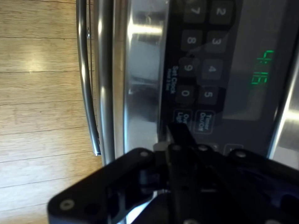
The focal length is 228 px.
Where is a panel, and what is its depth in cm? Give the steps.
Position in the image: (214, 93)
Edge pixels: (165, 67), (288, 79)
Apparent size = sqrt((288 - 165)^2 + (79 - 67)^2) = 124 px
Actual size: about 9.1 cm
Depth = focal length * actual size / apparent size = 228 * 9.1 / 124 = 16.7 cm
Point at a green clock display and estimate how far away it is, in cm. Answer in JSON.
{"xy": [262, 67], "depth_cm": 16.5}
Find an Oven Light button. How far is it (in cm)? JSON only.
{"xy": [182, 116], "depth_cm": 17.5}
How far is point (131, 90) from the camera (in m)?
0.167
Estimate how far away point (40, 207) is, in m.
1.220
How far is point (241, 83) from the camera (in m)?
0.169
